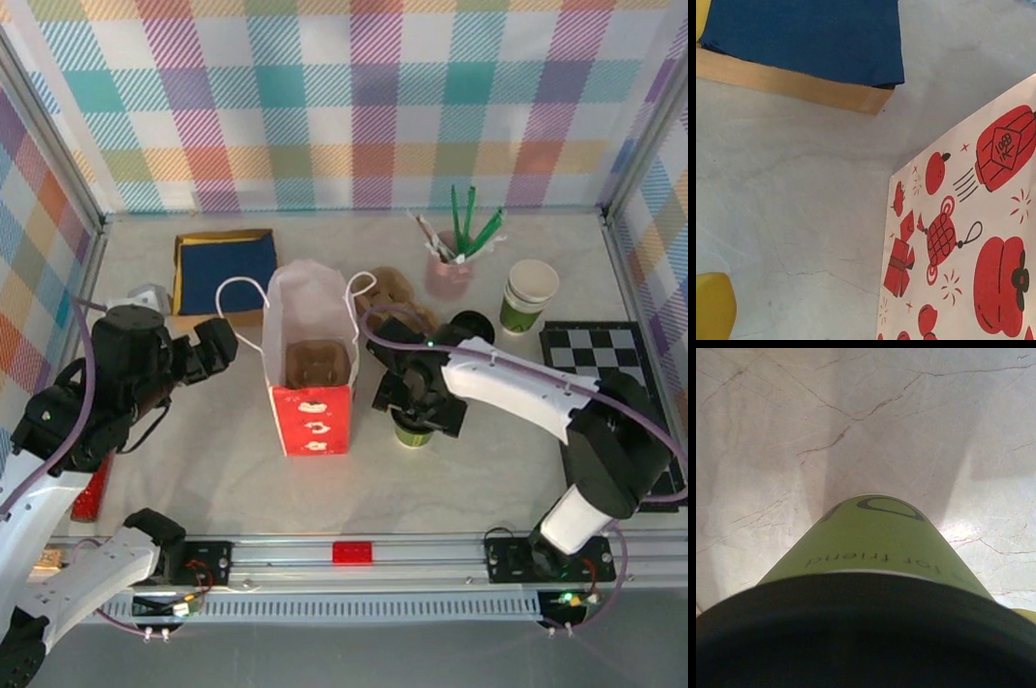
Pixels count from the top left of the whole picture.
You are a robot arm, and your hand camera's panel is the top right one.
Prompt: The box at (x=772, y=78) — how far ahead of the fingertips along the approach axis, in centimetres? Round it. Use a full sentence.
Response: The forward distance from the fingertips along the gripper's axis to the box at (x=772, y=78) is 30 cm.

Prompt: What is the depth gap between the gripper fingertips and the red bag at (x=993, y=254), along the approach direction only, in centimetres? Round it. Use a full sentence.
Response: In the pointing direction, the distance still to close between the jaws and the red bag at (x=993, y=254) is 11 cm.

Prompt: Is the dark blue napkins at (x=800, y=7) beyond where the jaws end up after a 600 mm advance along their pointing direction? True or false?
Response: false

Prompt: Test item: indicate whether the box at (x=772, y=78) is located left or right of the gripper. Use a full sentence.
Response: Relative to the gripper, the box at (x=772, y=78) is on the left.

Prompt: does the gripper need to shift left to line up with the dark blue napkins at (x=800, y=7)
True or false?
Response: true

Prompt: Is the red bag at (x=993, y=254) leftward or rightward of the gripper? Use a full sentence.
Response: Relative to my fingers, the red bag at (x=993, y=254) is on my right.

